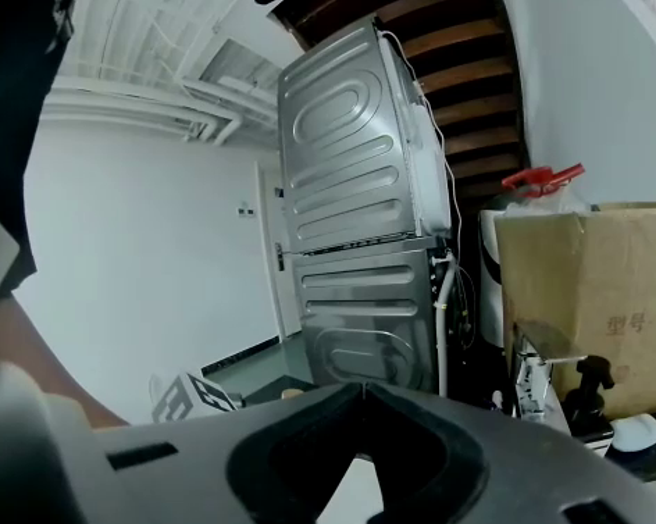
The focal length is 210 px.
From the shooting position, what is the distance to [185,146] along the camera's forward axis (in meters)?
1.78

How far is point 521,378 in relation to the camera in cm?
14.3

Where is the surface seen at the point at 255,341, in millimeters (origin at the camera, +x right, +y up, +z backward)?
(-794, -827, -2138)

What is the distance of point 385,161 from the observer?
529 mm

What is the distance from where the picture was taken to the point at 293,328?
2.52m

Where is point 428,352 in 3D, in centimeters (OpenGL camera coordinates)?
(26.9, -24.6, -49.6)

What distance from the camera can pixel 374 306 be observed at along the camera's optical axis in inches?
23.22

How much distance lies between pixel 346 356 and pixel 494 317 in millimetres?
860

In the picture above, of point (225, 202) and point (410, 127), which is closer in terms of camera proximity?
point (410, 127)

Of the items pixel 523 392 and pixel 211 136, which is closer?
pixel 523 392

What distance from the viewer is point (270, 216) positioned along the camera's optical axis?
2.44m

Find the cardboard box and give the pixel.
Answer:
(638, 296)

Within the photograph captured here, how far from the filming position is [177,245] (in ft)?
5.61

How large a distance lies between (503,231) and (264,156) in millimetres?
2643

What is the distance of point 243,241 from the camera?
2.19 m

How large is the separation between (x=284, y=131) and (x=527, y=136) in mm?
1886

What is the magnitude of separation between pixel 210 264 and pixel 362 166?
182.6cm
